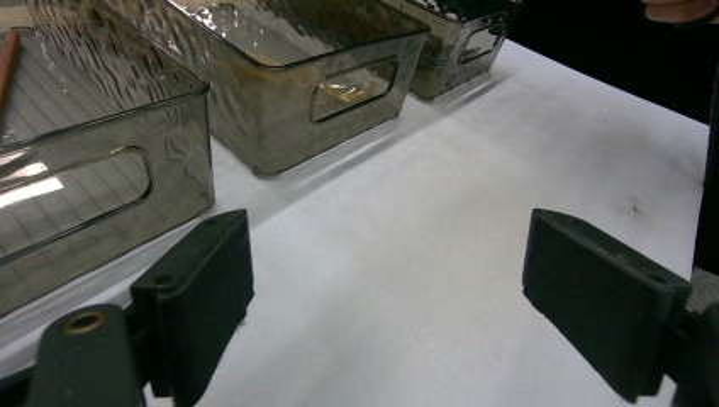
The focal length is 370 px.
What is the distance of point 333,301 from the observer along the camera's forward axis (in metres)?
0.186

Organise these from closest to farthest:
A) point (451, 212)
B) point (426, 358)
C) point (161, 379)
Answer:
point (161, 379) < point (426, 358) < point (451, 212)

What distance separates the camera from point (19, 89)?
244 mm

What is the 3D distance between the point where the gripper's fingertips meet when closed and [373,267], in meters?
0.097

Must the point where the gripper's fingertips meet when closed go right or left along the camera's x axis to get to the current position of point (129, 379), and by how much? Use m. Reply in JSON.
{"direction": "left", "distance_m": 0.040}

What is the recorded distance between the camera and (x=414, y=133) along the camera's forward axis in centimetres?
31.1

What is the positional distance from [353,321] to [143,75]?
0.174m

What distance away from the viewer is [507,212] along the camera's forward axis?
264 mm

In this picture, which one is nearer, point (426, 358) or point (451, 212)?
point (426, 358)

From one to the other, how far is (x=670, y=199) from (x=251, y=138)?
35.6 centimetres

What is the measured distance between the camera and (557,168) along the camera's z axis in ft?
1.046

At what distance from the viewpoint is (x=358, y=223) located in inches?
8.95

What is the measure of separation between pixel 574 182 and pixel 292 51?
0.945ft

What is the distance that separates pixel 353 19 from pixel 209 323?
0.307 m

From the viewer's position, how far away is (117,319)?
60 millimetres

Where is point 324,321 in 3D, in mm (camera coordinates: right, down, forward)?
(-17, 57, 178)

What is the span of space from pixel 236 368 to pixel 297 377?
1.02 inches

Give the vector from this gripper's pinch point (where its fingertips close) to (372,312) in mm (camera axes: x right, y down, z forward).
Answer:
(-3, 48, 73)

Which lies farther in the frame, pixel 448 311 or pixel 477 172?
pixel 477 172

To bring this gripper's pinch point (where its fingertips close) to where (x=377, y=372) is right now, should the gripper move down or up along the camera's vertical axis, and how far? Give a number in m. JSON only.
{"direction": "down", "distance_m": 0.069}

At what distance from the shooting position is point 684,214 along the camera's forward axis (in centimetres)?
30.9

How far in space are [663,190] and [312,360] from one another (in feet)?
1.148

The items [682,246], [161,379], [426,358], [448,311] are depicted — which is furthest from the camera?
[682,246]

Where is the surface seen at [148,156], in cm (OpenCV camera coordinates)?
(-8.9, -2.0, 15.5)

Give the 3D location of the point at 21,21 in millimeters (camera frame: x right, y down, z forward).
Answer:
(-268, -145, 291)

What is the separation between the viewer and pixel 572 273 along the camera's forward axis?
0.262 feet

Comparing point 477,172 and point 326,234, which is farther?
point 477,172
